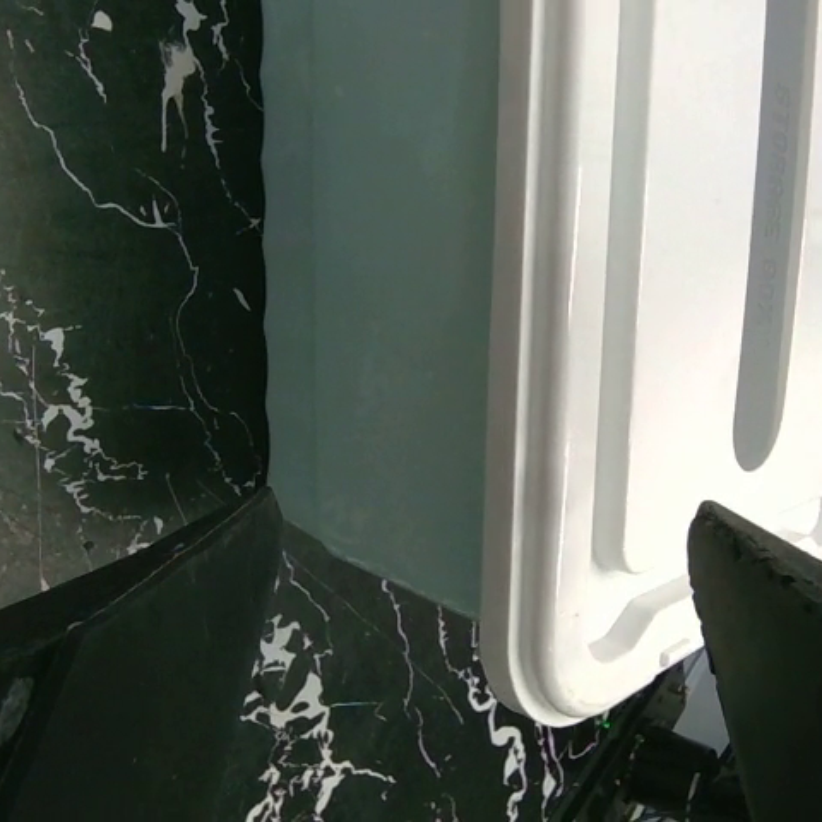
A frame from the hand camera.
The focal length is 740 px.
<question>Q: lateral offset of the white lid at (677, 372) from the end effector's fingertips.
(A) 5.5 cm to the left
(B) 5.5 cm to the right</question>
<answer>(B)</answer>
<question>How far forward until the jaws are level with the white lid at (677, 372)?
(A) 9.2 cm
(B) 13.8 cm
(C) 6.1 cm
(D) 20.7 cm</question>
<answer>(C)</answer>
